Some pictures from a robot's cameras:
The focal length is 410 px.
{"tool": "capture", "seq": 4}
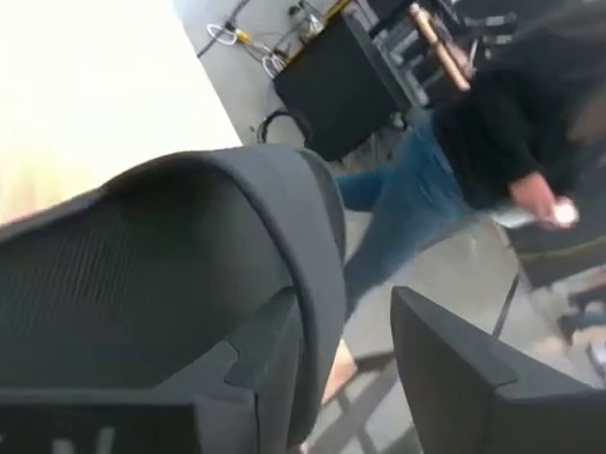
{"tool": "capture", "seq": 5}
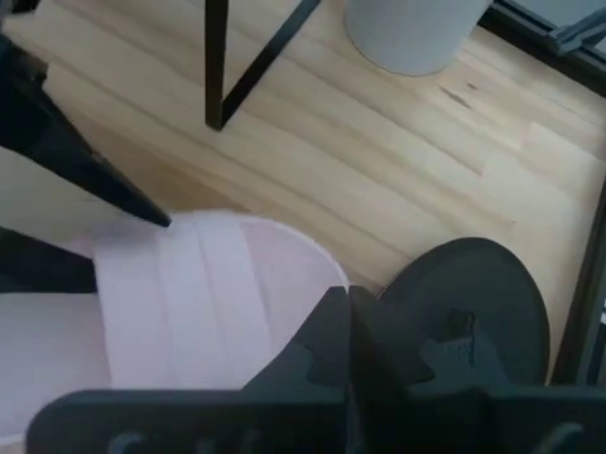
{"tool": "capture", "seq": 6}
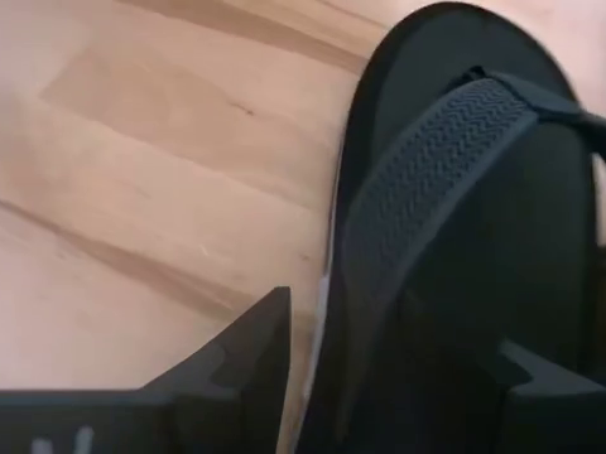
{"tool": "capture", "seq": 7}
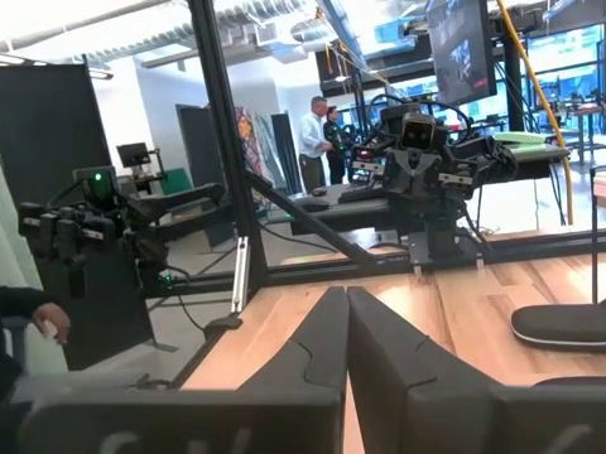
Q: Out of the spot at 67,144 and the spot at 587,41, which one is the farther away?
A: Measured from the camera, the farther of the spot at 67,144 and the spot at 587,41 is the spot at 587,41.
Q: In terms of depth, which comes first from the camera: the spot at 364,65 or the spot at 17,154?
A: Between the spot at 364,65 and the spot at 17,154, the one that comes first in depth is the spot at 17,154.
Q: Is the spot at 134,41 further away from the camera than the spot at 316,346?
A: yes
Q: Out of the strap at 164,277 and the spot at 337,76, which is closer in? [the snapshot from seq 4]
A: From the camera's viewpoint, the closer of the strap at 164,277 and the spot at 337,76 is the strap at 164,277.
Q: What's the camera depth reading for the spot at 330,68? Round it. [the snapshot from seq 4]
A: Along the camera's viewing axis, the spot at 330,68 is 7 feet out.
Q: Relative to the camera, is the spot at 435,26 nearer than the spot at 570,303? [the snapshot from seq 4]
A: yes
